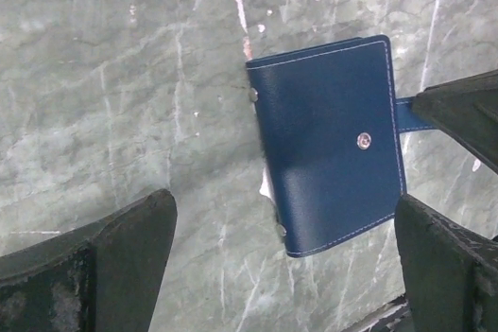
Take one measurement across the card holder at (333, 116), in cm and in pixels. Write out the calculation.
Actual size: about 10.5 cm
Edge pixels: (327, 44), (366, 229)
Size in the image = sqrt((366 - 327)^2 + (229 - 44)^2) = 189 px
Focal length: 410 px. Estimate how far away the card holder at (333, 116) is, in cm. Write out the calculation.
Depth = focal length * actual size / size in the image = 410 * 10.5 / 189 = 22.8 cm
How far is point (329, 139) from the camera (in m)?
0.209
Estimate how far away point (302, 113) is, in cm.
20.0
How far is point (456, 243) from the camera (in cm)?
9.4
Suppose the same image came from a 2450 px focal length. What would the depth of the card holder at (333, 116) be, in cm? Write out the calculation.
Depth = focal length * actual size / size in the image = 2450 * 10.5 / 189 = 136.1 cm
